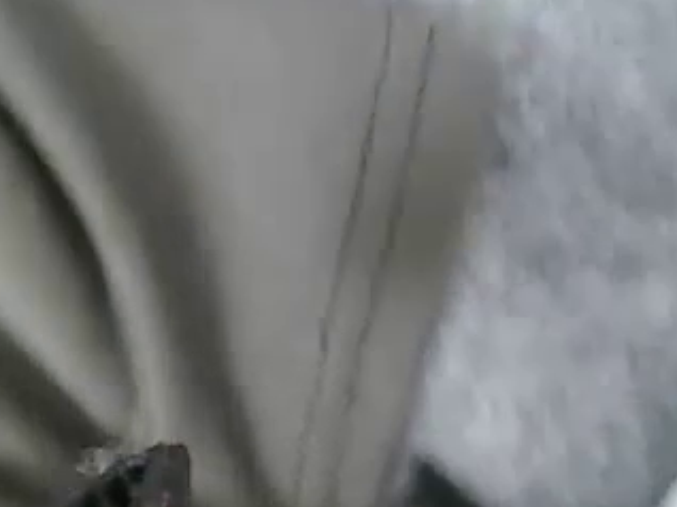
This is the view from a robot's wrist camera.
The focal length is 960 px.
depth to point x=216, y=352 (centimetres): 17
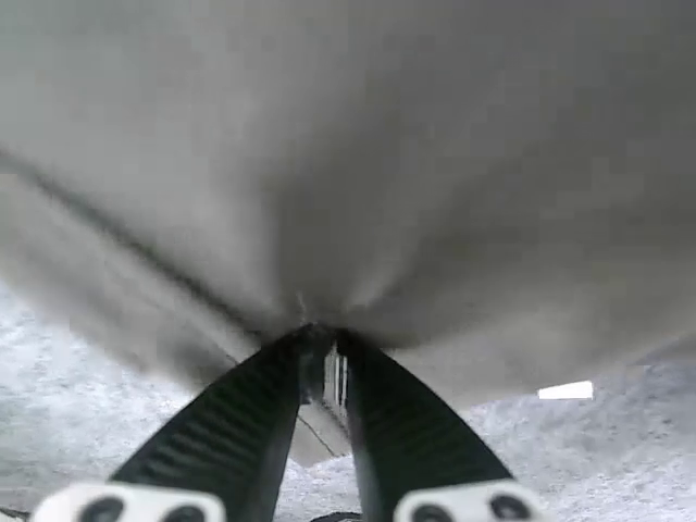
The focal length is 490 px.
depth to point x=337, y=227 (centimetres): 12
